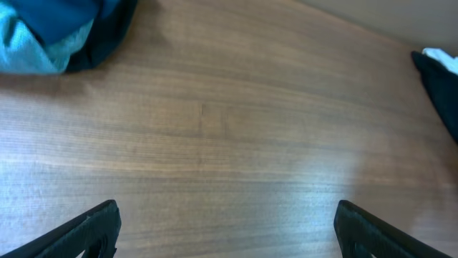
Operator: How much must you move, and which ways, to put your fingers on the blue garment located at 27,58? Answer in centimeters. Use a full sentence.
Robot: For the tool tip to get to the blue garment located at 27,58, move it 17.0 centimeters to the left, 4.1 centimeters up and 13.0 centimeters forward.
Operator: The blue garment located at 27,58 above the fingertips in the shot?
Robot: Yes.
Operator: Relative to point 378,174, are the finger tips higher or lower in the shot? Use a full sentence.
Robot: The finger tips are lower in the shot.
